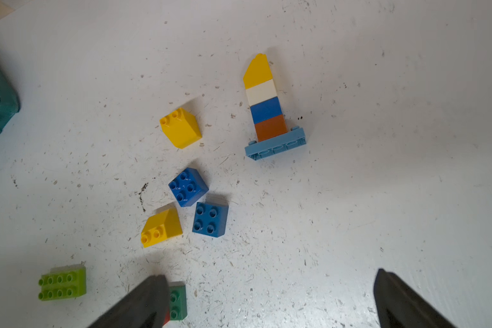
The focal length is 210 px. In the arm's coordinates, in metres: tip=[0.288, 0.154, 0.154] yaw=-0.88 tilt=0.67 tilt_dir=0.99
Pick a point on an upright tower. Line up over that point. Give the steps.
Upright tower: at (265, 112)
Where the gripper would land: (298, 239)
Error right in the picture ≈ -0.030 m
Error up in the picture ≈ 0.126 m
Picture right, in the arm's axes = (cos(yaw), sin(yaw)) = (cos(-0.88), sin(-0.88)) = (0.637, -0.771)
Picture up, in the arm's axes = (-sin(yaw), cos(yaw)) = (0.771, 0.637)
Move = error right × picture right + error up × picture up = -0.030 × (0.637, -0.771) + 0.126 × (0.771, 0.637) = (0.078, 0.103) m
Goal = tip + move = (0.288, 0.154) + (0.078, 0.103) = (0.366, 0.257) m
Distance to move = √(0.078² + 0.103²) = 0.129 m
Lined up to begin with (within 0.02 m)? 0.129 ≥ 0.02, so no
